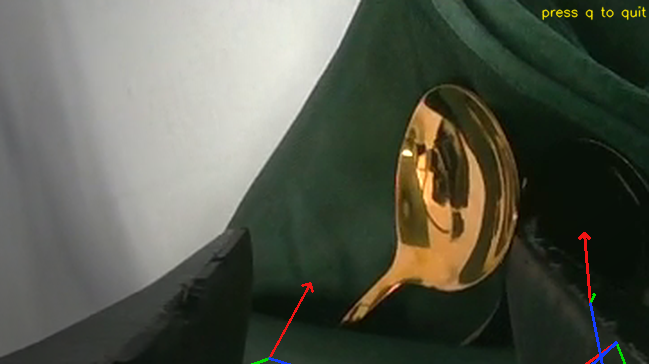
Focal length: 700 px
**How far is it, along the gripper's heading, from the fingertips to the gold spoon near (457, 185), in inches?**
Around 0.3 inches to go.

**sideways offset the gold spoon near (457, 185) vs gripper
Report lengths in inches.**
Roughly 0.6 inches right.

